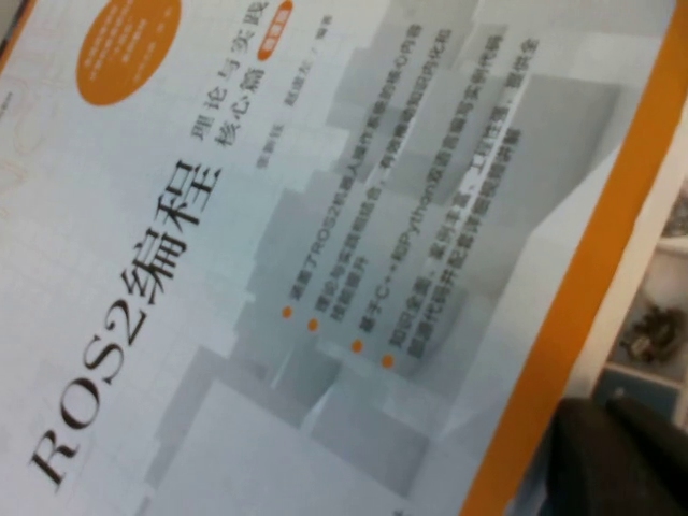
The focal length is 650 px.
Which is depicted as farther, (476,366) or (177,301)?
(177,301)

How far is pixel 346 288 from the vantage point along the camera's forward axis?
14.7 centimetres

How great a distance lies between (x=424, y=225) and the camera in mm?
143

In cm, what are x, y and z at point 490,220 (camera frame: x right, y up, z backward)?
(3.1, 1.1, -13.7)

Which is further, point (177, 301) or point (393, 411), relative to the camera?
point (177, 301)

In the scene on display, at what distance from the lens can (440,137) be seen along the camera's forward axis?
0.474ft

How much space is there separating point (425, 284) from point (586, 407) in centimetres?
4.3

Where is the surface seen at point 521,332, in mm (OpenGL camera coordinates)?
(36, -12, -130)

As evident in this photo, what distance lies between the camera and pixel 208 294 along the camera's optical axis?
6.55 inches

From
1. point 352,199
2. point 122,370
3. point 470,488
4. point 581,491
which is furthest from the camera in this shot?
point 122,370

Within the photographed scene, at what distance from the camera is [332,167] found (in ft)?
0.51

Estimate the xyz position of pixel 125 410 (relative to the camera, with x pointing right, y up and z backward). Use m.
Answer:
(-0.057, -0.036, -0.173)

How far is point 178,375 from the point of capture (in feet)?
0.54

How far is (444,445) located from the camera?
0.13 m

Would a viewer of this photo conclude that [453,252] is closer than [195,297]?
Yes

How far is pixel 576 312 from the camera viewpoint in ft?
0.42

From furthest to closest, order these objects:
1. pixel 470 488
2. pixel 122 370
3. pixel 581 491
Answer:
pixel 122 370
pixel 470 488
pixel 581 491

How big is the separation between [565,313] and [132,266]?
117 millimetres

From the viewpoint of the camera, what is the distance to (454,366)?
0.13 m

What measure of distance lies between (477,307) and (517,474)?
0.03 metres

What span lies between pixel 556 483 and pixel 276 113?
0.346 feet

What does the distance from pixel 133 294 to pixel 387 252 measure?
7.8cm
